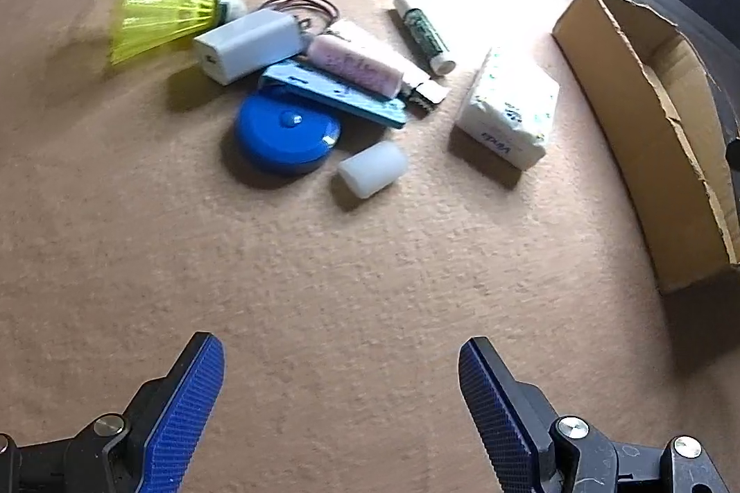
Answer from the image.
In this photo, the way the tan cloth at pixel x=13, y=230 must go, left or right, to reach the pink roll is right.
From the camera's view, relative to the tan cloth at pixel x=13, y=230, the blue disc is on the right.
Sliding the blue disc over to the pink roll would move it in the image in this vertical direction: up.
